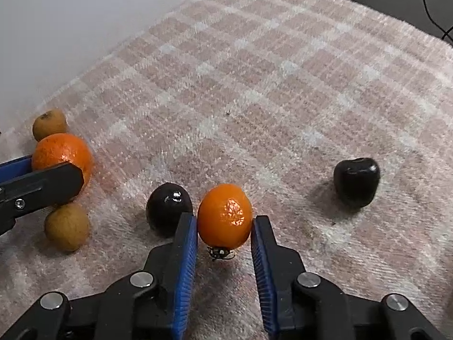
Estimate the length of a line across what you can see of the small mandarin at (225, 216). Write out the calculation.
Real size ≈ 3.4 cm
Opposite edges: (225, 183), (225, 259)
Apparent size = 259 - 183 = 76 px
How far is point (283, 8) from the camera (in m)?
0.256
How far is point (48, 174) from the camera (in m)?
0.128
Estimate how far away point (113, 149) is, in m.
0.185
